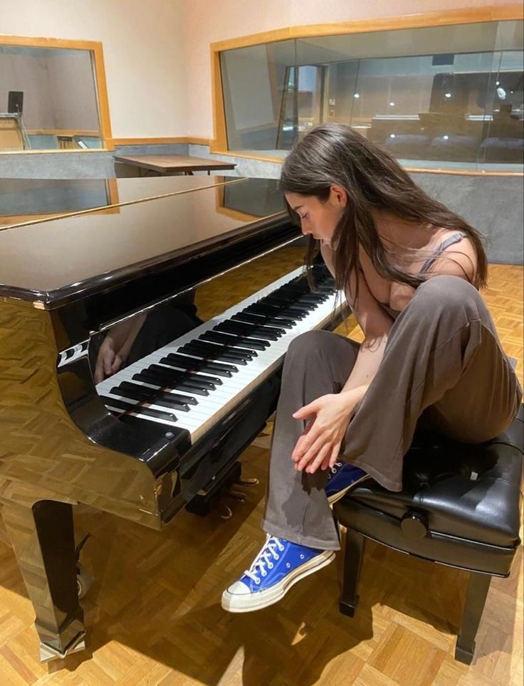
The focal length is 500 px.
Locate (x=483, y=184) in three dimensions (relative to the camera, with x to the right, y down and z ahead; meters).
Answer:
(1.88, -1.34, 4.27)

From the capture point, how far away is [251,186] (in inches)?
81.7

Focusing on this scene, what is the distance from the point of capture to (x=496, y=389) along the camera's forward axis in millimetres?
979

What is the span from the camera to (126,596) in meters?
1.38

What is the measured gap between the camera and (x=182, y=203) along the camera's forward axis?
1657mm

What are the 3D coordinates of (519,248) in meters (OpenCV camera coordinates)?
(2.22, -0.81, 4.34)

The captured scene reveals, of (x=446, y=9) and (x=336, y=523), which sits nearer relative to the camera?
(x=336, y=523)

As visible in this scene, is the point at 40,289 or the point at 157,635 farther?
the point at 157,635

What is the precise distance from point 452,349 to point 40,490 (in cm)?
79

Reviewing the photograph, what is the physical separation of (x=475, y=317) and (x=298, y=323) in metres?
0.59

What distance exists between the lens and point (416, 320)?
35.2 inches

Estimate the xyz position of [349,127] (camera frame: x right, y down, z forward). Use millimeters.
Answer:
(188, -464, 1085)

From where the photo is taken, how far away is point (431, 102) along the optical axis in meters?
4.80

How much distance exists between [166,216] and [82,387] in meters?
0.72

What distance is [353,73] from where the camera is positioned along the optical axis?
5.01 metres

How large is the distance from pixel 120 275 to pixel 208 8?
6110 millimetres

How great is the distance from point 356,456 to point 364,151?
0.62m

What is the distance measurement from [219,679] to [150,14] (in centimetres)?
656

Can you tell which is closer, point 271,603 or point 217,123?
point 271,603

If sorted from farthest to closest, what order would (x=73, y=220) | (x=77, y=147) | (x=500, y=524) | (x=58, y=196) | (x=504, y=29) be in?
(x=77, y=147), (x=504, y=29), (x=58, y=196), (x=73, y=220), (x=500, y=524)

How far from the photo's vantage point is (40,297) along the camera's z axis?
749 millimetres

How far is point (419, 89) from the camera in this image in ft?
15.9

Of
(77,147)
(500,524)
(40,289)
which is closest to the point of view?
(40,289)
